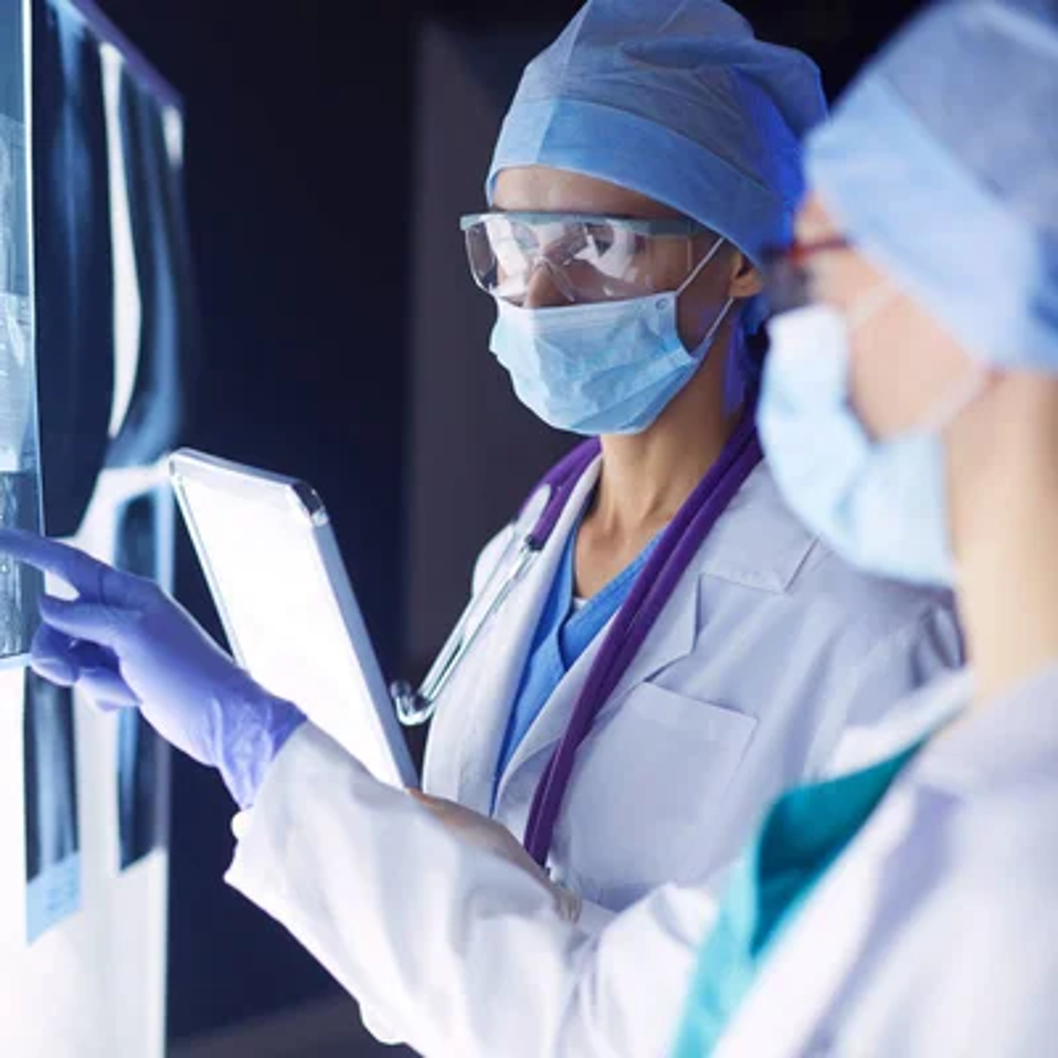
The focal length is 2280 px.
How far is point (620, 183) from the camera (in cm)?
151.9
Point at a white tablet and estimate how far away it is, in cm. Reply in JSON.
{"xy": [289, 604], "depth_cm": 149.4}
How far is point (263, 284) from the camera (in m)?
2.413
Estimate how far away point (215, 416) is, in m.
2.319
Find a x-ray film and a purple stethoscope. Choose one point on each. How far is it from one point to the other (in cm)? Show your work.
X-ray film: pixel (154, 271), depth ≈ 199.6 cm
Purple stethoscope: pixel (625, 617), depth ≈ 149.5 cm
Offset in the image plane ≈ 43.7 cm
Depth offset = 199.6 − 149.5 = 50.1 cm
Total distance = √(offset in the image plane² + depth offset²) = √(43.7² + 50.1²) = 66.5 cm
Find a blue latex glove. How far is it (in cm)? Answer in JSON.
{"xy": [152, 665], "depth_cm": 139.5}
